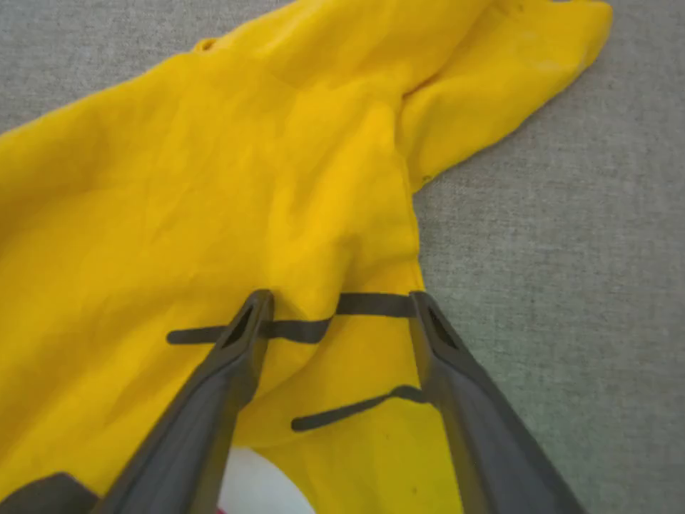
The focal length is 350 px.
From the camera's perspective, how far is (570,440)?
0.110m

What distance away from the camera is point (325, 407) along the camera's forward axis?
0.105m

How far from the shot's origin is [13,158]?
0.305ft

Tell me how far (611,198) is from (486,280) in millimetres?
54

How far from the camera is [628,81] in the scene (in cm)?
13.0

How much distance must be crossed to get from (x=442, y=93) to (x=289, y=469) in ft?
0.402

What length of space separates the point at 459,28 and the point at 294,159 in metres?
0.068

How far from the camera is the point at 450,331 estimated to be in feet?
0.287

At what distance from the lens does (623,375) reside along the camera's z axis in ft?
0.366

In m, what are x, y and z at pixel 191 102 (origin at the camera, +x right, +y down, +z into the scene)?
(-0.046, -0.047, 0.105)

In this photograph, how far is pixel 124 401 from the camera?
10.0 centimetres

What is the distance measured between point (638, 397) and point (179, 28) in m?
0.204

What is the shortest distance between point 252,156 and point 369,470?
100mm

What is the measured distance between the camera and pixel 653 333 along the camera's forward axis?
11.3 centimetres

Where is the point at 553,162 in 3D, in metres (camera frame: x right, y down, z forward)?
(0.072, -0.032, 0.121)

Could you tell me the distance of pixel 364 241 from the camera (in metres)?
0.101

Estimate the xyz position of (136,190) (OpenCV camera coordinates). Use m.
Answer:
(-0.063, -0.020, 0.107)
